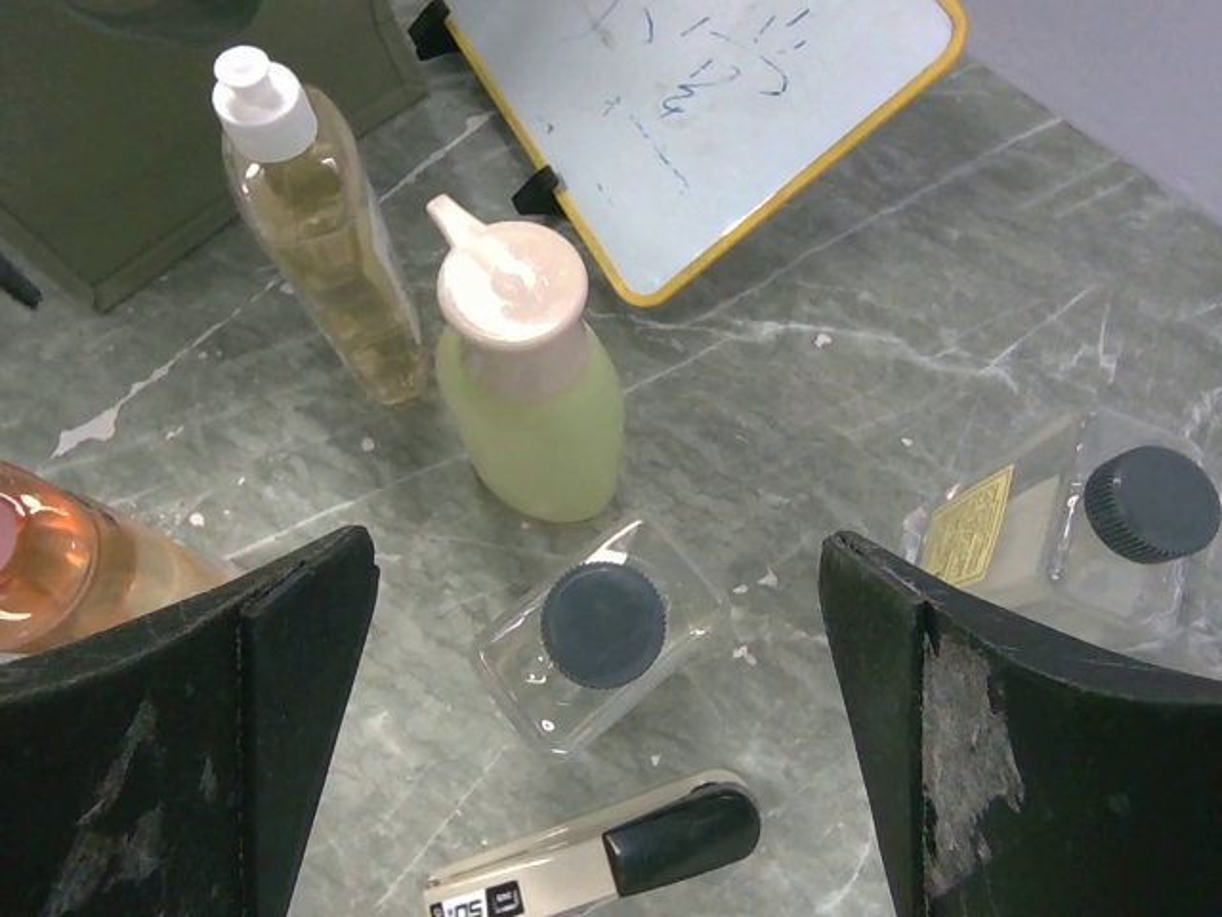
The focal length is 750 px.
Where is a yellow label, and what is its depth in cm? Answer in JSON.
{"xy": [965, 526], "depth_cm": 31.6}
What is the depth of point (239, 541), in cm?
38.9
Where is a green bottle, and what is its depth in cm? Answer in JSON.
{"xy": [527, 381], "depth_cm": 25.6}
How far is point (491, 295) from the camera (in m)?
0.24
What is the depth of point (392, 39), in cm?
46.4
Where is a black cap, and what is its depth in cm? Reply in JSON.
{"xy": [1152, 501], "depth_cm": 23.0}
